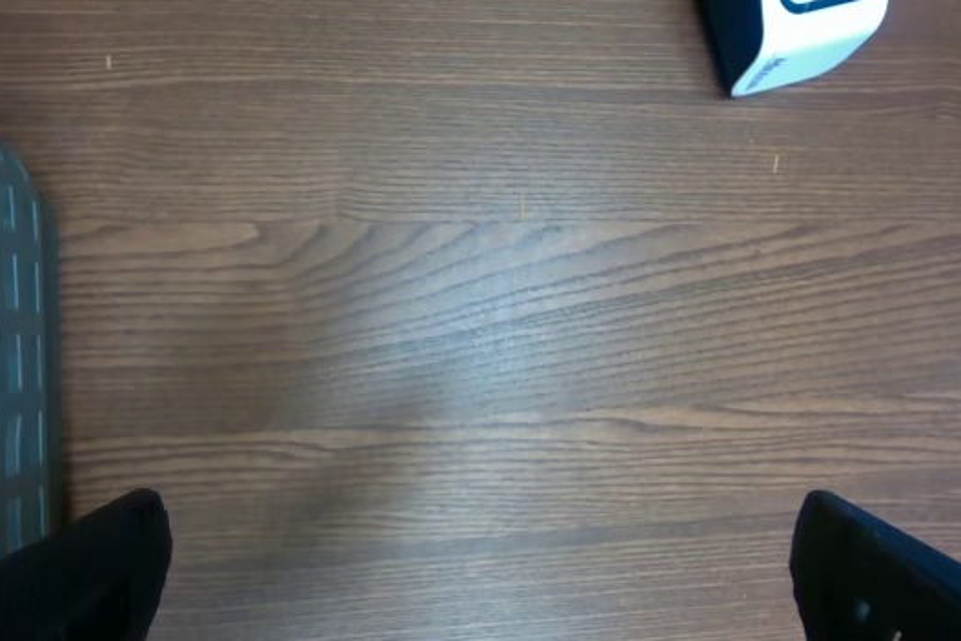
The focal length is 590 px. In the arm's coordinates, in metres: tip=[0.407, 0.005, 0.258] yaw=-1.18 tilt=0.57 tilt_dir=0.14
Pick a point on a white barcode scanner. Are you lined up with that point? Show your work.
White barcode scanner: at (787, 30)
Going straight down, the gripper lands at: (399, 413)
Gap right in the picture ≈ 0.219 m
Gap up in the picture ≈ 0.229 m
Picture right, in the arm's axes = (cos(yaw), sin(yaw)) = (cos(-1.18), sin(-1.18)) = (0.381, -0.925)
Picture up, in the arm's axes = (-sin(yaw), cos(yaw)) = (0.925, 0.381)
Move = gap right × picture right + gap up × picture up = 0.219 × (0.381, -0.925) + 0.229 × (0.925, 0.381) = (0.295, -0.115) m
Goal = tip + move = (0.407, 0.005) + (0.295, -0.115) = (0.702, -0.110) m
Distance to move = √(0.295² + (-0.115)²) = 0.317 m
Lined up (within 0.02 m)? 0.317 ≥ 0.02, so no
